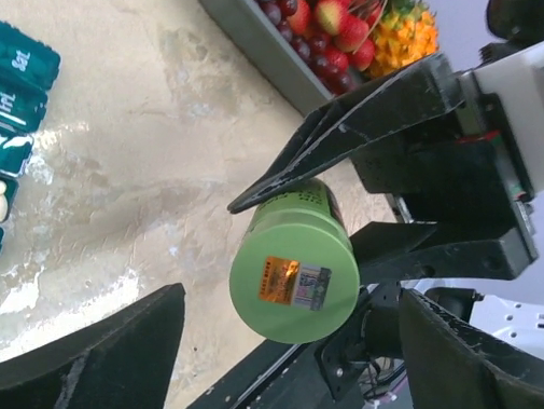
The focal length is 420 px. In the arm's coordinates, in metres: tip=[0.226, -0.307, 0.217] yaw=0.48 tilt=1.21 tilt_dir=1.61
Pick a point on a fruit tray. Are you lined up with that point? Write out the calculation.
Fruit tray: at (236, 13)
Going straight down, the gripper lands at: (250, 296)
Error right in the image ≈ 0.096 m, after correcting for the viewing angle (in raw pixels, the point is left of the landing spot)
Error up in the image ≈ 0.241 m
Image right, in the arm's axes = (cos(yaw), sin(yaw)) = (cos(0.48), sin(0.48)) = (0.887, 0.462)
Image up, in the arm's axes = (-sin(yaw), cos(yaw)) = (-0.462, 0.887)
Move = error right * image right + error up * image up = 0.096 * (0.887, 0.462) + 0.241 * (-0.462, 0.887) = (-0.026, 0.258) m
Goal = tip + move = (0.226, -0.307) + (-0.026, 0.258) = (0.200, -0.049) m
Length of the move = sqrt((-0.026)^2 + 0.258^2) = 0.259 m
Lined up (within 0.02 m)? 0.259 >= 0.02, so no
